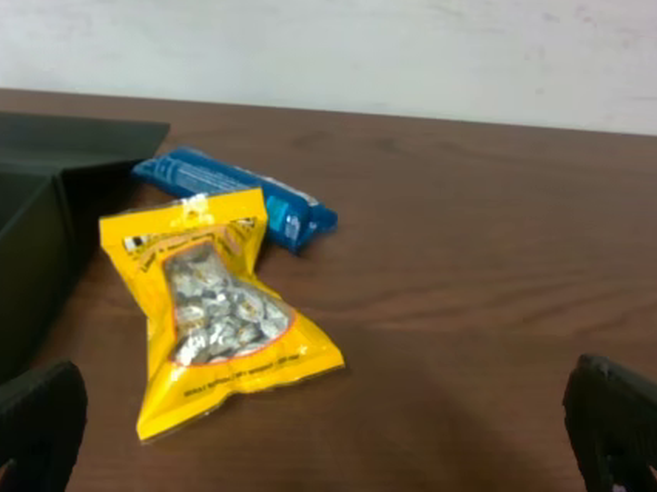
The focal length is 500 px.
range to the yellow bag at pixel (235, 344) from gripper tips: 7.2 inches
L/R of the dark blue snack packet at pixel (187, 173) w.r.t. gripper: left
gripper advance to level with the dark blue snack packet at pixel (187, 173): 12.1 inches
